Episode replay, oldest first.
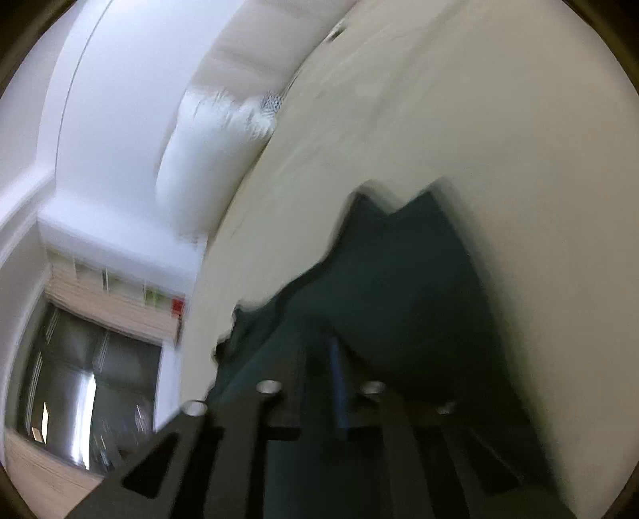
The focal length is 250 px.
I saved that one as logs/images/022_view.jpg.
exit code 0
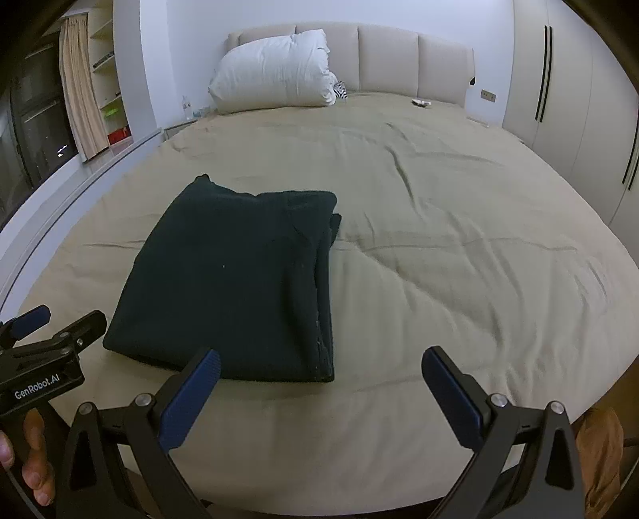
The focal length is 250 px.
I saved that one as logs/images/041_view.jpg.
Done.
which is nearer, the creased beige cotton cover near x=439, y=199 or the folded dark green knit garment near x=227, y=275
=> folded dark green knit garment
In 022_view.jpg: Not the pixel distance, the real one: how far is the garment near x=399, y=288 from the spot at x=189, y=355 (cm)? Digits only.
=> 74.6
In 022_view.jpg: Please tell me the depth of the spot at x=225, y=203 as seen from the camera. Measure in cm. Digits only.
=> 91.3
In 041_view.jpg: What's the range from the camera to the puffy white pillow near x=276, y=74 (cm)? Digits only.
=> 84.3
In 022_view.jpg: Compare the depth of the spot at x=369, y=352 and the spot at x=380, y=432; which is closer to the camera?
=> spot at x=380, y=432
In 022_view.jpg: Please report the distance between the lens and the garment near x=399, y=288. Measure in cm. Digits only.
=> 11.2
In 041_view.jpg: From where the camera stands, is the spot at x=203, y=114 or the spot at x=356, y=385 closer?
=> spot at x=356, y=385
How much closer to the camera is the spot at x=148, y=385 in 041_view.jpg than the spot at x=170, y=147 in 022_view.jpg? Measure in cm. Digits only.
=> 60.9
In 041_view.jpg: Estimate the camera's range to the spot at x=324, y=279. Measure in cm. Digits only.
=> 25.1
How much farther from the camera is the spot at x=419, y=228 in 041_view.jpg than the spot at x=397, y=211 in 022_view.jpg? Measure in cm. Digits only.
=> 19.3
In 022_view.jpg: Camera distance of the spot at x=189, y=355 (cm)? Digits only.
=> 66.5
